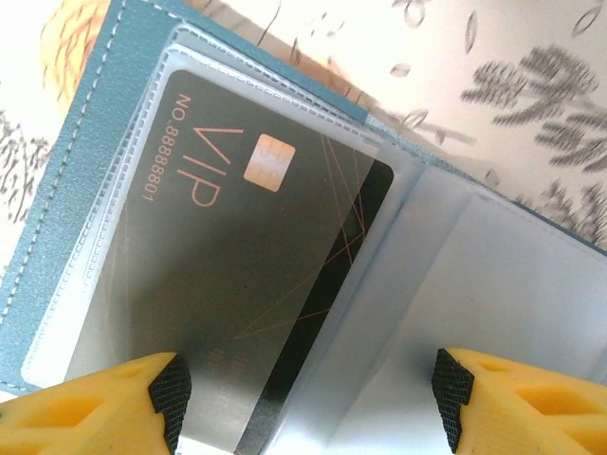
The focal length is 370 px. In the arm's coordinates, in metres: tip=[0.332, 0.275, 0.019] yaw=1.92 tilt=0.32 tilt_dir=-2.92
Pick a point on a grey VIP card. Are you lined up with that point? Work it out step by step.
Grey VIP card: pixel (218, 246)
Spot straight below the gripper: (311, 368)
Offset right in the image ≈ -0.021 m
Offset up in the image ≈ 0.032 m
Image right, in the arm's axes = (cos(yaw), sin(yaw)) = (cos(1.92), sin(1.92)) = (-0.342, 0.940)
Image up, in the arm's axes = (-sin(yaw), cos(yaw)) = (-0.940, -0.342)
Move = offset right · image right + offset up · image up = -0.021 · (-0.342, 0.940) + 0.032 · (-0.940, -0.342) = (-0.023, -0.031) m
Goal = tip + move = (0.332, 0.275) + (-0.023, -0.031) = (0.309, 0.244) m
Length of the move = √((-0.023)² + (-0.031)²) = 0.039 m
Lined up (within 0.02 m)? 0.039 ≥ 0.02, so no
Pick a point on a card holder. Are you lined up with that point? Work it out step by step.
Card holder: pixel (85, 171)
Spot straight below the gripper: (311, 368)
Offset right in the image ≈ -0.050 m
Offset up in the image ≈ 0.050 m
Image right, in the arm's axes = (cos(yaw), sin(yaw)) = (cos(1.92), sin(1.92)) = (-0.342, 0.940)
Image up, in the arm's axes = (-sin(yaw), cos(yaw)) = (-0.940, -0.342)
Move = offset right · image right + offset up · image up = -0.050 · (-0.342, 0.940) + 0.050 · (-0.940, -0.342) = (-0.030, -0.064) m
Goal = tip + move = (0.332, 0.275) + (-0.030, -0.064) = (0.302, 0.211) m
Length of the move = √((-0.030)² + (-0.064)²) = 0.071 m
Lined up (within 0.02 m)? 0.071 ≥ 0.02, so no
